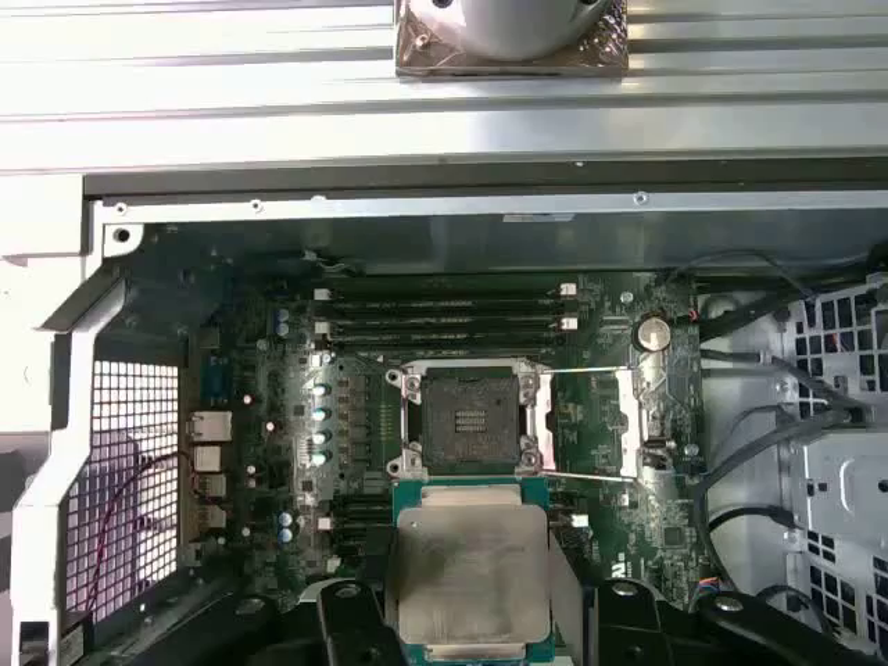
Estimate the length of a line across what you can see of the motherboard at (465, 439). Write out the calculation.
Real size ≈ 28.3 cm
Edges: (232, 440), (699, 438)
Size in the image = √((699 - 232)² + (440 - 438)²) = 467 px
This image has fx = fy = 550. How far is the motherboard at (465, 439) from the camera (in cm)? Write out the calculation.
Depth = focal length · real size / size in the image = 550 · 28.3 / 467 = 33.3 cm
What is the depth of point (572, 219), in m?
0.241
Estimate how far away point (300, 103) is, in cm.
38.2
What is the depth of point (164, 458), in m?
0.286
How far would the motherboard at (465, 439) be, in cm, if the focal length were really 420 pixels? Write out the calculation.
Depth = focal length · real size / size in the image = 420 · 28.3 / 467 = 25.5 cm
